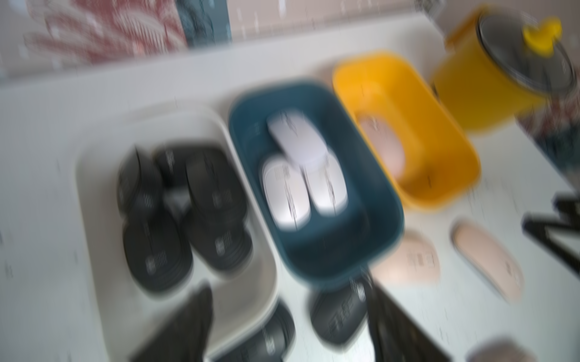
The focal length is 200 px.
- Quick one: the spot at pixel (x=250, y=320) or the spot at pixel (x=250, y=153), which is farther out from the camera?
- The spot at pixel (x=250, y=153)
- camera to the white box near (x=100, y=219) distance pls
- 0.215 metres
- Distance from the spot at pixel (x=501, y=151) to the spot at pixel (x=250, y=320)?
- 0.546 metres
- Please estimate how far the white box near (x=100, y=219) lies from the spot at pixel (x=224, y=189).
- 0.131 metres
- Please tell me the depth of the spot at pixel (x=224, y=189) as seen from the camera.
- 0.234 metres
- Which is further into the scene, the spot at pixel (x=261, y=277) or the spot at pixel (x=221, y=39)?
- The spot at pixel (x=221, y=39)
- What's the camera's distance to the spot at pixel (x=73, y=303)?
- 0.223 metres
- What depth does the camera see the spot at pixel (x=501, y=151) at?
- 0.413 metres
